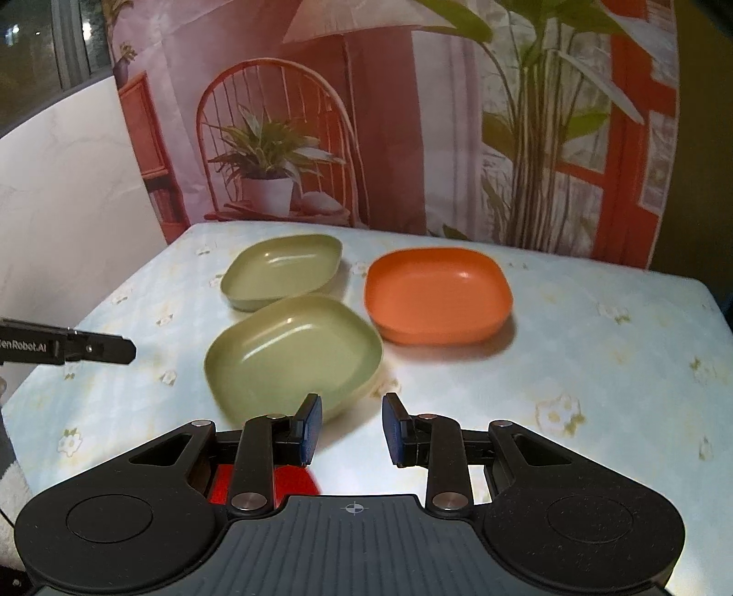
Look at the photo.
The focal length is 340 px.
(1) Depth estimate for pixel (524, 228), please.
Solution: 48.2 centimetres
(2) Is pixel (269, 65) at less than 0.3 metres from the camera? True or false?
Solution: False
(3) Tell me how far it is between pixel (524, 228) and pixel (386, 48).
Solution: 35.3 centimetres
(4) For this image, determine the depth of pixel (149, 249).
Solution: 103.4 centimetres
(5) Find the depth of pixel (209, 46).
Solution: 48.2 centimetres
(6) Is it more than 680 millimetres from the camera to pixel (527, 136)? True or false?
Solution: False
